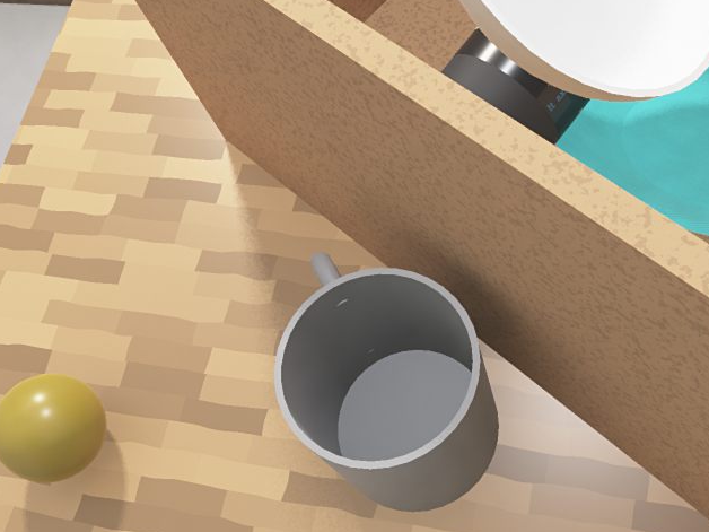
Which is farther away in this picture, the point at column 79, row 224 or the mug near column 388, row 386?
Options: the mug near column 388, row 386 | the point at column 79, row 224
the point at column 79, row 224
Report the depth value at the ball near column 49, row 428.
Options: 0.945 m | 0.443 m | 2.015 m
0.443 m
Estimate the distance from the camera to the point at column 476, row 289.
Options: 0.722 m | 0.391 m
0.391 m
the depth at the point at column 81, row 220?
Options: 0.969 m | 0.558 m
0.558 m
